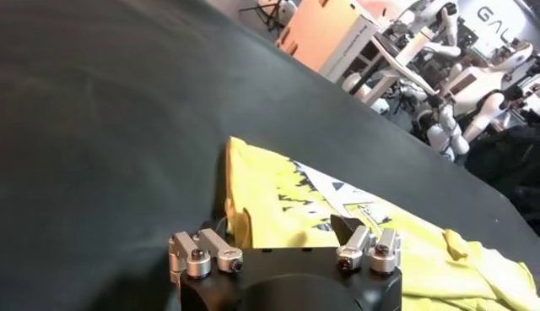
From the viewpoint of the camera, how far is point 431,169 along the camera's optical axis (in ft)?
2.030

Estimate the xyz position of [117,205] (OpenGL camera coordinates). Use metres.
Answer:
(-0.104, -0.033, -0.187)

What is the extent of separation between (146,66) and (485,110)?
2135 mm

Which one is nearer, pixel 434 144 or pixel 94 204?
pixel 94 204

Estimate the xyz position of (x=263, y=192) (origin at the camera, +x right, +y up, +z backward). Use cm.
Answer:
(-0.7, -3.4, -26.5)

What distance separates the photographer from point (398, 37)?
275.8 centimetres

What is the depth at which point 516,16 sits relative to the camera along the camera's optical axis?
19.935 feet

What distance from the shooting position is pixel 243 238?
239 millimetres

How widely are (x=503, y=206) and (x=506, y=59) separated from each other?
4.931 feet

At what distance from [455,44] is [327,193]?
2.916 metres

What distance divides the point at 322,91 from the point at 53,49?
42.0 cm

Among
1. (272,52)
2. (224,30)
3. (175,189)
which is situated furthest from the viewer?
(272,52)

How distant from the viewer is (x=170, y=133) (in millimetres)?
256

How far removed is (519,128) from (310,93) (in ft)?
11.069

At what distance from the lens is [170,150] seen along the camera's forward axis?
243mm

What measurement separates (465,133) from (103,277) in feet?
7.325

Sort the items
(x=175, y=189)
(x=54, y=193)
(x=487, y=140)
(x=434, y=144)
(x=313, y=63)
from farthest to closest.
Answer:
(x=487, y=140)
(x=434, y=144)
(x=313, y=63)
(x=175, y=189)
(x=54, y=193)

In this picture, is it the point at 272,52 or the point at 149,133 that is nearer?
the point at 149,133

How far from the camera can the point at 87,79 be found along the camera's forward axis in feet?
0.790

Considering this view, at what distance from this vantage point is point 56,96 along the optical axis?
0.213 m

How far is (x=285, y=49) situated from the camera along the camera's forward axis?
64.92 inches

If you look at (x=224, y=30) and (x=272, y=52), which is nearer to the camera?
(x=224, y=30)

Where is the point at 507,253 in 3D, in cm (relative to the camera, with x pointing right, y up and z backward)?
(48.1, -19.5, -55.8)
